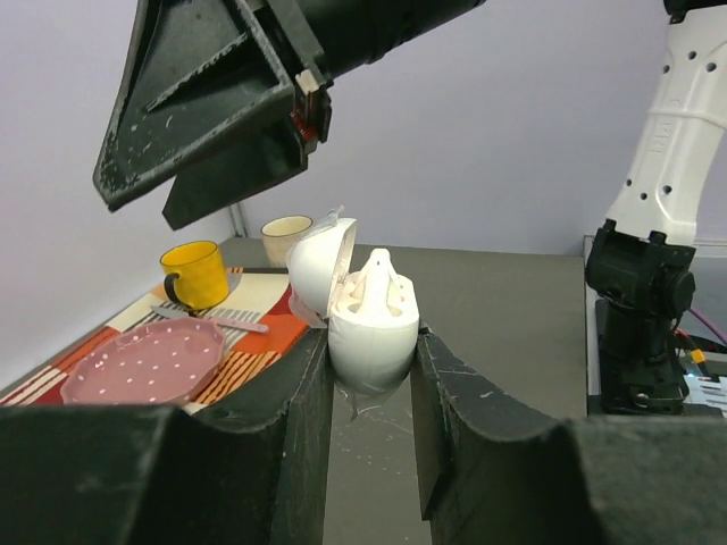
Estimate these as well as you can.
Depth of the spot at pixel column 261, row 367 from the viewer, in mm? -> 534
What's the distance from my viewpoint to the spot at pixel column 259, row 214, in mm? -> 1000
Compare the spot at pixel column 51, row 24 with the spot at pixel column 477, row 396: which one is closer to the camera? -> spot at pixel column 477, row 396
